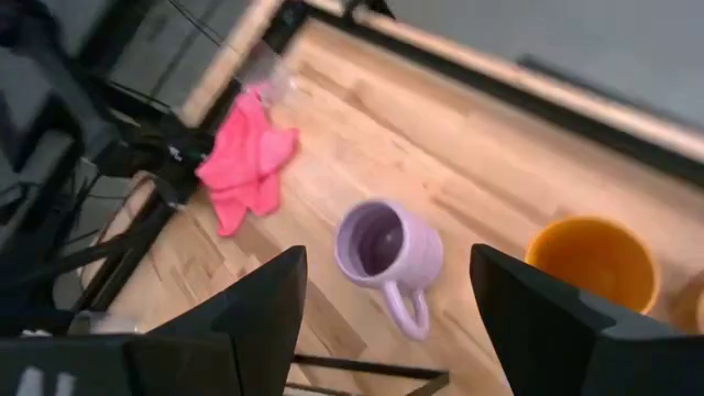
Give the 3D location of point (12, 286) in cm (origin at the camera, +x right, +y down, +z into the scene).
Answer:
(-56.7, 14.2, 58.0)

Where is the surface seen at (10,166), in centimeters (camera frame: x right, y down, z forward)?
(-96.9, -9.2, 98.5)

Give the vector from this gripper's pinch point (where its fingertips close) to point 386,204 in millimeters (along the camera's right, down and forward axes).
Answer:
(15, -14, 228)

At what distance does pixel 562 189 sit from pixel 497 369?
0.192 meters

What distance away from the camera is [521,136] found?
0.402 m

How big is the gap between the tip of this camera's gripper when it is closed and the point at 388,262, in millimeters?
298

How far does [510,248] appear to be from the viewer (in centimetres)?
37.5

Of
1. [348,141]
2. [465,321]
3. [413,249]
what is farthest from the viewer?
[348,141]

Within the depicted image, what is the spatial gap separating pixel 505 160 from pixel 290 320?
1.223ft

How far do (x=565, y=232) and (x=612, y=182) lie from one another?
0.389ft

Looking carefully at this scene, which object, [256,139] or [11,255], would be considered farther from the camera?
[11,255]

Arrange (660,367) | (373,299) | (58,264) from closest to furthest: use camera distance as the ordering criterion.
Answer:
(660,367) < (373,299) < (58,264)

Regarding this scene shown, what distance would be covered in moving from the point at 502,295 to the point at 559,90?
1.262ft

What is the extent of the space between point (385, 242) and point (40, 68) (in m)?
0.625

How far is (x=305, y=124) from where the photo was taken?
0.574 metres

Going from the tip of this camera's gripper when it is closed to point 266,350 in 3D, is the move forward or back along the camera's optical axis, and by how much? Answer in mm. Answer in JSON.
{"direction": "back", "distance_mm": 37}

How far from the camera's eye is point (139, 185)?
753 millimetres

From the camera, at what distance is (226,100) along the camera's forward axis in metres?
0.689

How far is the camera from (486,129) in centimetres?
42.5

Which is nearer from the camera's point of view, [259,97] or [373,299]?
[373,299]

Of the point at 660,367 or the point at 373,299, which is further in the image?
the point at 373,299

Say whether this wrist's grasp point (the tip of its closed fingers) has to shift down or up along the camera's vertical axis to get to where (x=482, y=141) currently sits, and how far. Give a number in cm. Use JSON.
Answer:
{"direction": "up", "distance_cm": 8.8}

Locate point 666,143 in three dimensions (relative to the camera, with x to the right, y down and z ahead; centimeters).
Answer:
(29.0, -5.3, 33.5)

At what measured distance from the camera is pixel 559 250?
294 millimetres

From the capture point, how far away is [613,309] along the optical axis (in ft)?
0.220

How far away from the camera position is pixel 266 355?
0.072 m

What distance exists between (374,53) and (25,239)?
1032 millimetres
